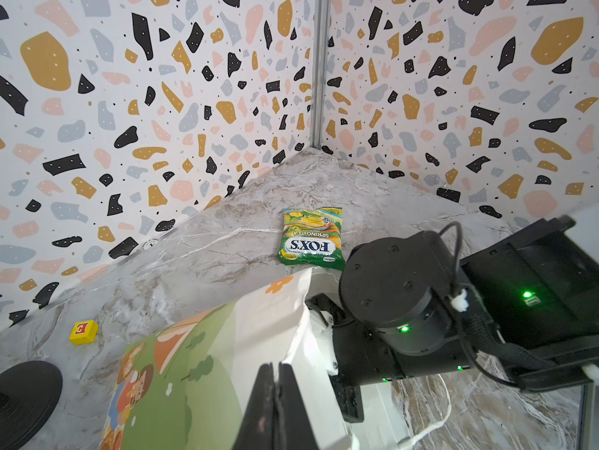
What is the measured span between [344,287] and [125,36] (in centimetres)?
50.6

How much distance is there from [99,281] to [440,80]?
85.1 centimetres

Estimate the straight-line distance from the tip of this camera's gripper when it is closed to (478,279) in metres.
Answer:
0.176

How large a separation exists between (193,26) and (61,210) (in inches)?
15.63

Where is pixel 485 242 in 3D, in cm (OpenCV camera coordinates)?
(38.6, 3.6, 55.8)

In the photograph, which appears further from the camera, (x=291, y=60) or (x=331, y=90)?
(x=331, y=90)

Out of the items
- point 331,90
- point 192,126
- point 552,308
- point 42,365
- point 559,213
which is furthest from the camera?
point 331,90

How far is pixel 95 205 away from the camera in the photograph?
45.0 cm

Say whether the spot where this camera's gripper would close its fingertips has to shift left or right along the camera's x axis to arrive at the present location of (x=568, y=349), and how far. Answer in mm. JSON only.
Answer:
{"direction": "right", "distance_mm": 163}

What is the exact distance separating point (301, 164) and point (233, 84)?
286 mm

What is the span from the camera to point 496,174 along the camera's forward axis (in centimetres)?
63.9

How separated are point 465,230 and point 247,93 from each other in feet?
1.926

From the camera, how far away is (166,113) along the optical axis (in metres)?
0.494

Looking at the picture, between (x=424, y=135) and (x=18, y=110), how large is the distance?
815 mm

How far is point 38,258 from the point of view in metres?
0.407

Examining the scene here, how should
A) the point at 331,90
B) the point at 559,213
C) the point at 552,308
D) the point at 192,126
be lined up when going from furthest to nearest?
the point at 331,90 → the point at 559,213 → the point at 192,126 → the point at 552,308

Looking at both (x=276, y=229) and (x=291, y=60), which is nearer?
(x=276, y=229)

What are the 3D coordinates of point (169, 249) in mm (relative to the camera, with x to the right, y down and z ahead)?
(-288, 51, 528)

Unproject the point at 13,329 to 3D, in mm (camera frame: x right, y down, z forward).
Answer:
(-509, 171, 394)

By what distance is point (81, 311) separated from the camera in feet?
1.361

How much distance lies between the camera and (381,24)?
64.9cm

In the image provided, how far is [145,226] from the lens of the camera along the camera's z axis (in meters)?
0.546

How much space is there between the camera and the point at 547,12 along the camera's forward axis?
0.498 meters

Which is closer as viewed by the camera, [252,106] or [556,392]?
[556,392]

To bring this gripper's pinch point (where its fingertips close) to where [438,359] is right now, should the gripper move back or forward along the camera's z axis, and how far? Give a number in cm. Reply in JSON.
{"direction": "forward", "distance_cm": 10.0}

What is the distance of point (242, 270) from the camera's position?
0.490 meters

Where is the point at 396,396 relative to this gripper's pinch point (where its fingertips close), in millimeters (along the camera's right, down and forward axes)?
(140, 164, 253)
